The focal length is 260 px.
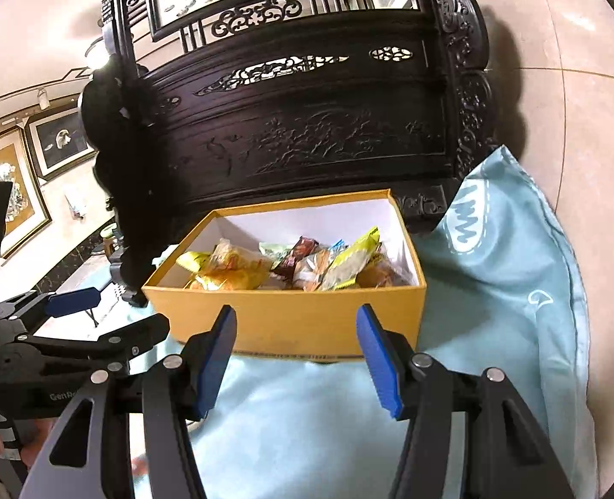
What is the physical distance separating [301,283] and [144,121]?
18.55 inches

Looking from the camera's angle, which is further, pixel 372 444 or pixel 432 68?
pixel 432 68

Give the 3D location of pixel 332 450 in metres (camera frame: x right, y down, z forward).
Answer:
(0.026, 0.198, 0.203)

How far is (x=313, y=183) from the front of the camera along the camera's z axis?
48.1 centimetres

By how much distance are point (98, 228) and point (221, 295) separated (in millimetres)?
3629

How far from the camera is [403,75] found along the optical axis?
354 millimetres

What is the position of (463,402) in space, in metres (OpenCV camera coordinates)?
(0.051, 0.050, 0.064)

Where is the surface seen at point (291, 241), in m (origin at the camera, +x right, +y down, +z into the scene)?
(-0.027, -0.014, 0.478)

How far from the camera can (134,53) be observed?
345 mm

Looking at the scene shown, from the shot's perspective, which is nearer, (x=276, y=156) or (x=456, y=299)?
(x=456, y=299)

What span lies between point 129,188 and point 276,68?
1.204ft

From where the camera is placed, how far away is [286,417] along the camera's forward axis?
24.4 centimetres

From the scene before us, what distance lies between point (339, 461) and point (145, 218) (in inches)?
21.35

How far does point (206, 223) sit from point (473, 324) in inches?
17.88

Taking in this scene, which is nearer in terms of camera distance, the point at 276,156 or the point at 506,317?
the point at 506,317

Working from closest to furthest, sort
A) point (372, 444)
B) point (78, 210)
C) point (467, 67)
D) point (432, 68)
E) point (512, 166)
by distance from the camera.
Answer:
point (372, 444) → point (512, 166) → point (467, 67) → point (432, 68) → point (78, 210)

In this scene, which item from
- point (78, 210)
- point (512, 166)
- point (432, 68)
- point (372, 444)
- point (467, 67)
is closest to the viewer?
point (372, 444)

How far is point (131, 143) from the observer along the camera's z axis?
0.430 m

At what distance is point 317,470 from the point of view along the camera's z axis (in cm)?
18.6

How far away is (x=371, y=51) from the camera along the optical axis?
0.339 m

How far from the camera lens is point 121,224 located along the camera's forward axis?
1.367 ft

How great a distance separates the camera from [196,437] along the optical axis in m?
0.224

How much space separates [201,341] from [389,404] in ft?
0.232
